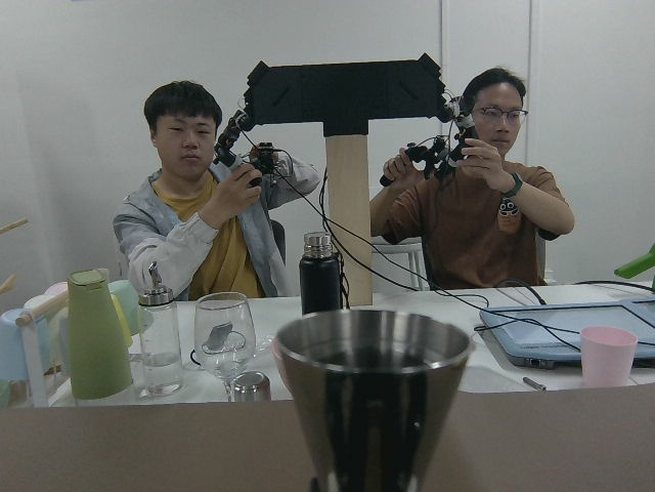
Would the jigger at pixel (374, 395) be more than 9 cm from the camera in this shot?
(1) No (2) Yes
(2)
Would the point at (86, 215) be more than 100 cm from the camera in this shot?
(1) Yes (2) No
(1)
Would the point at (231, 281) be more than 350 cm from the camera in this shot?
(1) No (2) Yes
(1)
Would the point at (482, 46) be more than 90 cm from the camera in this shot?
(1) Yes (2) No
(1)
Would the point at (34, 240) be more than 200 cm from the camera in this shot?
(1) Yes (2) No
(1)
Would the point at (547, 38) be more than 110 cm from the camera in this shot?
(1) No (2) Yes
(2)
